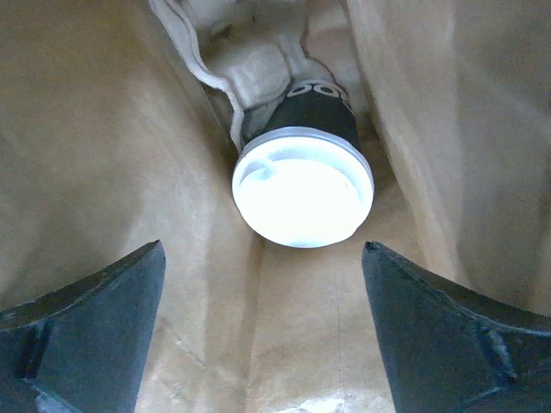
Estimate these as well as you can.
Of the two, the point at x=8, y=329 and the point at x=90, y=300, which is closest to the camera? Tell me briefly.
The point at x=8, y=329, by the look of it.
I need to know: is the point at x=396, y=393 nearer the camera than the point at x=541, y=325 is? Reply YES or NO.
NO
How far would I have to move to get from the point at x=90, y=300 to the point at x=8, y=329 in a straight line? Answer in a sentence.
It's about 2.5 cm.
